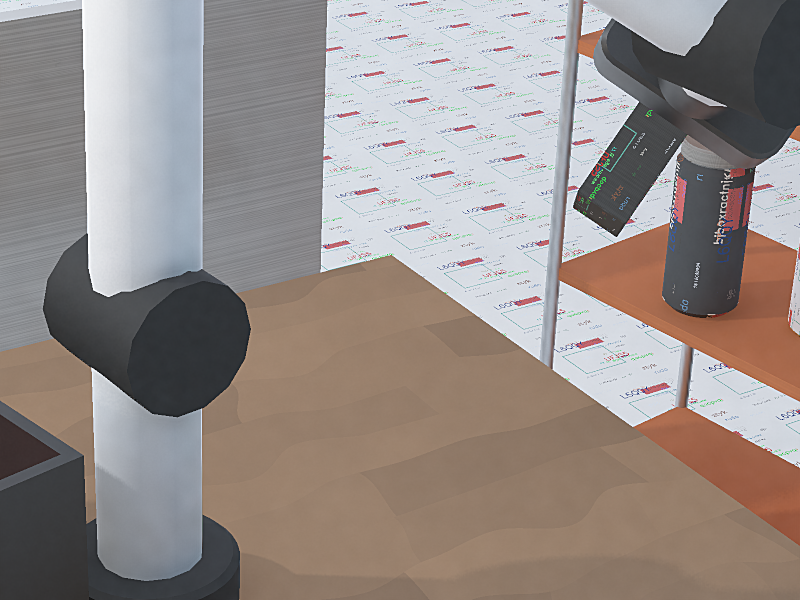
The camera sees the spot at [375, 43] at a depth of 165.0 inches.
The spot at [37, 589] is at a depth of 41.9 inches.
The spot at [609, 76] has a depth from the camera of 50.2 inches.
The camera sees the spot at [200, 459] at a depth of 46.5 inches.
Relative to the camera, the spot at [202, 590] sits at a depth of 46.7 inches.
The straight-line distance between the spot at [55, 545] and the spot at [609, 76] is 18.1 inches.
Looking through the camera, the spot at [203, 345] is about 44.2 inches away.
